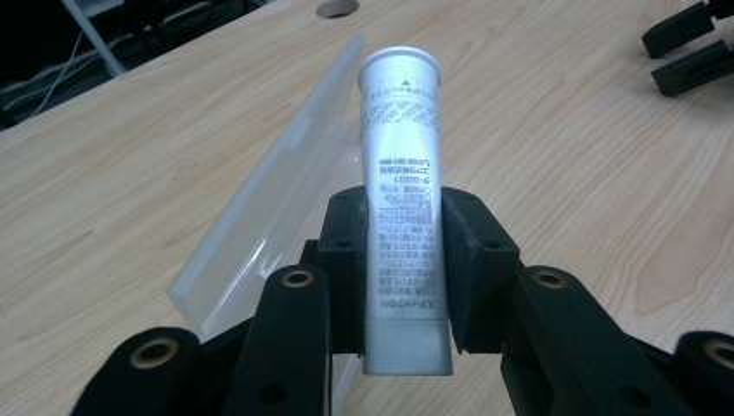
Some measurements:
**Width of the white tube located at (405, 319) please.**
0.7 in

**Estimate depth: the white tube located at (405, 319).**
3.5 in

